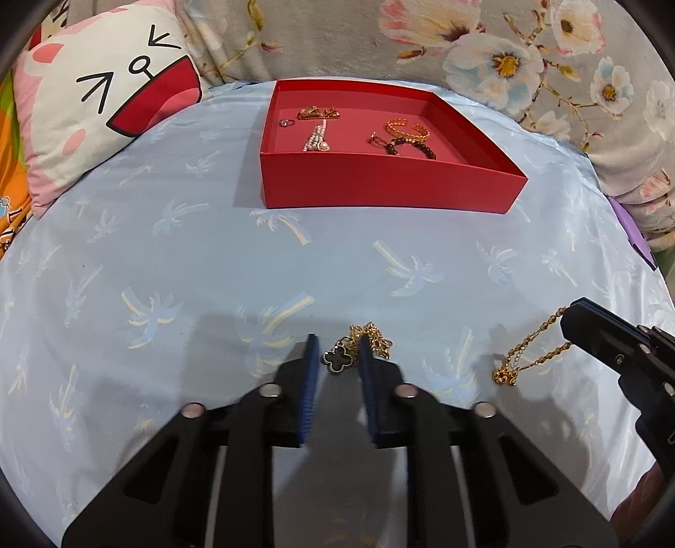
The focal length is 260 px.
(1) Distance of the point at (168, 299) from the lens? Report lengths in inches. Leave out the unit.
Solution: 5.3
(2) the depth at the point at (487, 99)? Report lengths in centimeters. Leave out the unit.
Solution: 39.0
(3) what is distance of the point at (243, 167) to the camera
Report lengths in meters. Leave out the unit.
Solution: 0.224
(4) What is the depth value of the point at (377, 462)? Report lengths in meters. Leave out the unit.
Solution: 0.096
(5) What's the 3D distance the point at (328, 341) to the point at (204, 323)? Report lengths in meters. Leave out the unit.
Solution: 0.070
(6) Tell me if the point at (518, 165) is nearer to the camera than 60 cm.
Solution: Yes
